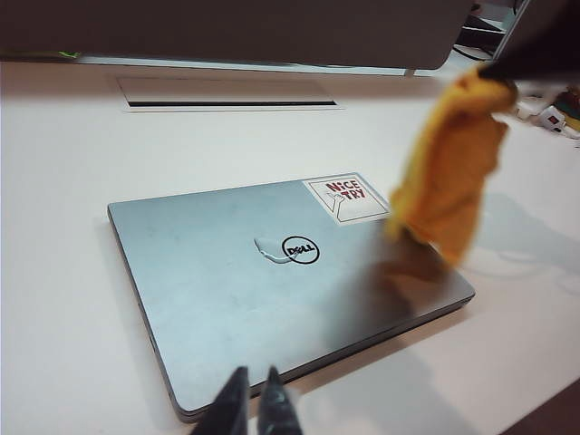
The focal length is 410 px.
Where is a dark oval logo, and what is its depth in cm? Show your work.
Pixel: (301, 246)
Edge pixels: (282, 245), (319, 254)
Size in pixels = sqrt((319 - 282)^2 + (254 - 245)^2) = 38 px
Physical size ≈ 3.9 cm
Depth = focal length * physical size / size in pixels = 410 * 3.9 / 38 = 42.1 cm
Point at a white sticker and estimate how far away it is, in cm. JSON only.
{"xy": [345, 195], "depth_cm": 52.0}
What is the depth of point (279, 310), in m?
0.357
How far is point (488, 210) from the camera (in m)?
0.616
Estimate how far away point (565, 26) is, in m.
0.309
